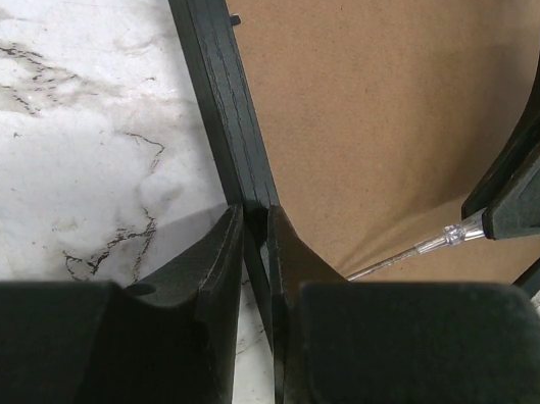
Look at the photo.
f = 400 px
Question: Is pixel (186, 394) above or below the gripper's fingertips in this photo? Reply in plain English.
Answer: In the photo, pixel (186, 394) is below the gripper's fingertips.

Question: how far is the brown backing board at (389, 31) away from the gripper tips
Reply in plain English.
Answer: The brown backing board at (389, 31) lies roughly 115 mm from the fingertips.

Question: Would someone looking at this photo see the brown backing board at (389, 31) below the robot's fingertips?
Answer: No.

